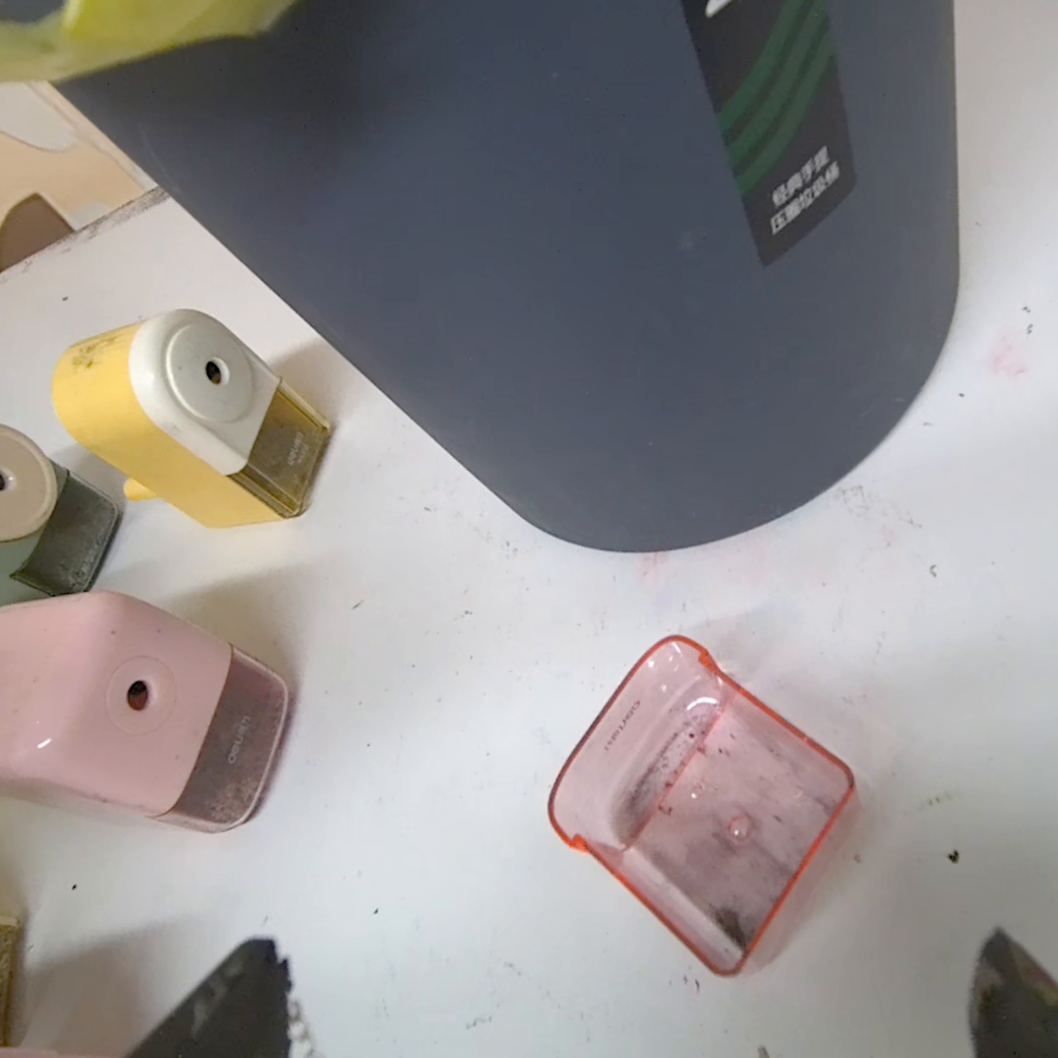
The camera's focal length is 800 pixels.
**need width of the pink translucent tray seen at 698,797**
I'd say 0.070 meters.

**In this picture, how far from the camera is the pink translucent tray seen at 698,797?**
The depth is 0.217 meters.

